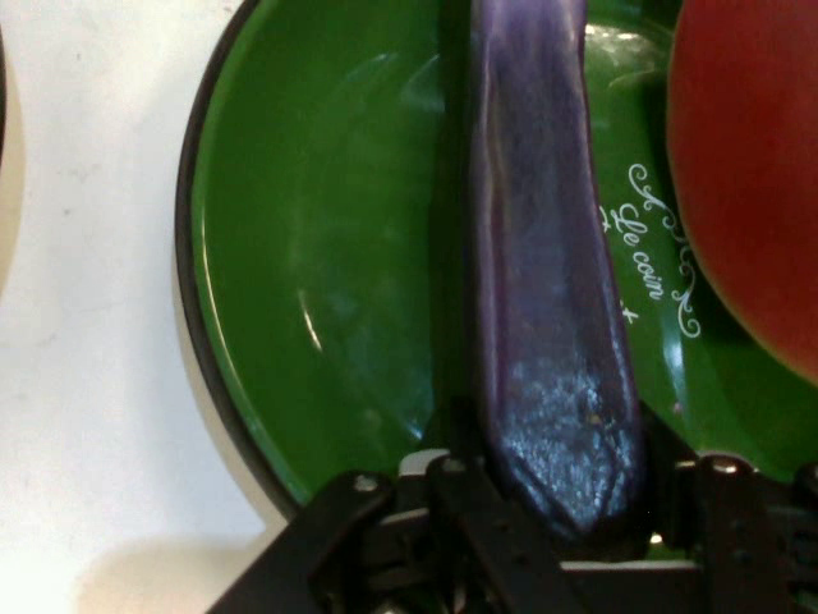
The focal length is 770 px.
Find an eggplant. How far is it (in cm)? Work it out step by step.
Pixel: (548, 296)
Endpoints: (475, 276), (608, 258)
Apparent size = √((608 - 475)² + (276 - 258)²) = 134 px
Real size ≈ 3.0 cm
Depth = focal length × real size / apparent size = 770 × 3.0 / 134 = 17.2 cm
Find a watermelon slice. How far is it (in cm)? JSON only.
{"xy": [753, 178], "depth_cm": 18.9}
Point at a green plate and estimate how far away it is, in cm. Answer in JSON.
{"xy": [334, 282], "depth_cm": 21.5}
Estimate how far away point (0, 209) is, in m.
0.213
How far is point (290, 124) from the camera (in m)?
0.219
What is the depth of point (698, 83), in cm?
20.3
